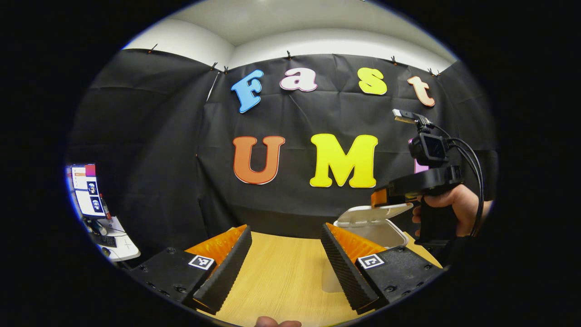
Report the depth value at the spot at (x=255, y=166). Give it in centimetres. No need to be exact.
72 cm

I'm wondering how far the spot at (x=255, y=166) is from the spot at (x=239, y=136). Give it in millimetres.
218 mm

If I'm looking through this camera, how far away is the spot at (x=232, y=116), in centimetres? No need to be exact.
78 cm

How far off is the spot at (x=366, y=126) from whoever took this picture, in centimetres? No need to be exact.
63 cm

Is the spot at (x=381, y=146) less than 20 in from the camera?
no

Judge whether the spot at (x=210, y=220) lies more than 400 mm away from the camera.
yes

